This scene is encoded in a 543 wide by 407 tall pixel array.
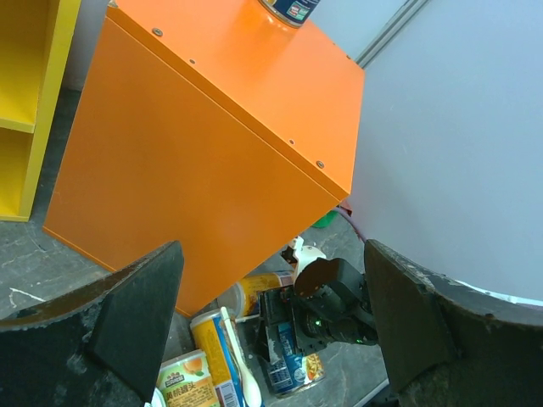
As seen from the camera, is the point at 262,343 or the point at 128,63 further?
the point at 262,343

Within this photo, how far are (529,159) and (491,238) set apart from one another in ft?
0.599

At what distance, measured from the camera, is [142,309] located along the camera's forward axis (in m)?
0.104

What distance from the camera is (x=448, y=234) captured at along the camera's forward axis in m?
0.796

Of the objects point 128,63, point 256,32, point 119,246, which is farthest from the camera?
point 119,246

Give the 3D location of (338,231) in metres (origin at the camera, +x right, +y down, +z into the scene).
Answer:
(0.164, 0.074, 0.873)

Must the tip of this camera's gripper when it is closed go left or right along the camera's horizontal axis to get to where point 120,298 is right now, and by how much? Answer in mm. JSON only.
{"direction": "left", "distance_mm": 40}

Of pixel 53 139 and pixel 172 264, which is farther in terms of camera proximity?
pixel 53 139

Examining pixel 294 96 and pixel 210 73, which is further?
pixel 294 96

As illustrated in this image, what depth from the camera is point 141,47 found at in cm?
25.1

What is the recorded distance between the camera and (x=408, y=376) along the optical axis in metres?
0.098

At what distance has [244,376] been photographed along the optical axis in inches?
16.83

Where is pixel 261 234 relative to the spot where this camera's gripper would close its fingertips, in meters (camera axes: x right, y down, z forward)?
(-0.013, 0.014, 0.197)

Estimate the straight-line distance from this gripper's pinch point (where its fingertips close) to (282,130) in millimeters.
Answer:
156

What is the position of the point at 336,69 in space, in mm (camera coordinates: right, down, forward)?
(83, -185, 459)

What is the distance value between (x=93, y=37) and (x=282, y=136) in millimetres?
470

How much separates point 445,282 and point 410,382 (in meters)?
0.032

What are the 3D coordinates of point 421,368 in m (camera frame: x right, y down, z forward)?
(0.039, 0.045, 0.089)

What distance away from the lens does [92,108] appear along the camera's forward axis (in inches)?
11.64

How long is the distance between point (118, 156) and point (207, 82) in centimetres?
13.2

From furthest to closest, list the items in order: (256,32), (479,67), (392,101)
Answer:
(392,101)
(479,67)
(256,32)

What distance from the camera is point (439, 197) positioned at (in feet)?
2.644

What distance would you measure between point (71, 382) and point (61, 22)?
27.8cm

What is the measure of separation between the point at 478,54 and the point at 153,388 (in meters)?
0.882

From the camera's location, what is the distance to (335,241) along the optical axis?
0.839m

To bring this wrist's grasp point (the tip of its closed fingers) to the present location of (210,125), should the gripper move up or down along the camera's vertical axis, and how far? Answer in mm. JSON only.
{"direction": "up", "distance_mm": 84}

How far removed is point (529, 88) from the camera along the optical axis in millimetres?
666
